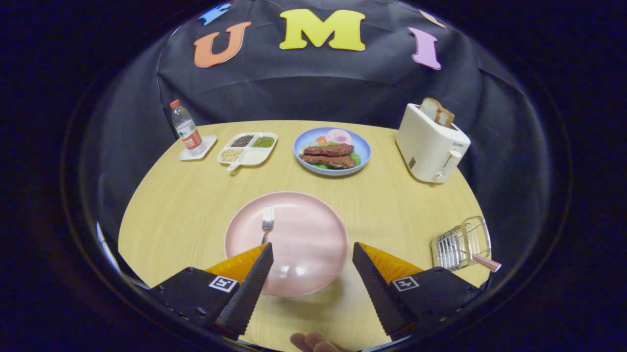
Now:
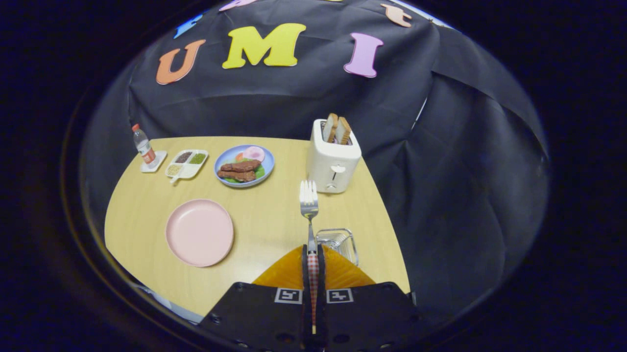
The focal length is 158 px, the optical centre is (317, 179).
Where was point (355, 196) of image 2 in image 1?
[452, 187]
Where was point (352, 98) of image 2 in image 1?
[421, 87]
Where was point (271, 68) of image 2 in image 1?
[337, 51]
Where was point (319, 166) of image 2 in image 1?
[434, 151]
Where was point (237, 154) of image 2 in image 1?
[317, 138]
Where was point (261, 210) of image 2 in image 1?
[370, 204]
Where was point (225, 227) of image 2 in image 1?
[331, 227]
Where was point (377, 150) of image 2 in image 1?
hidden
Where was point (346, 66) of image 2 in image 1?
[414, 56]
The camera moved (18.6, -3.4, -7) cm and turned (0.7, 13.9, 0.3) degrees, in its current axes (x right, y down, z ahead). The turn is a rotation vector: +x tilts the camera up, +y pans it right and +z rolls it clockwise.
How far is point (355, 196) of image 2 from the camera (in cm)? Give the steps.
In image 1: (452, 187)
Lens distortion: too large to triangulate
Depth ≈ 50.3 cm
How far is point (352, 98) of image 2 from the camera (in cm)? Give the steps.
In image 1: (421, 87)
Lens distortion: too large to triangulate
Depth ≈ 65.4 cm
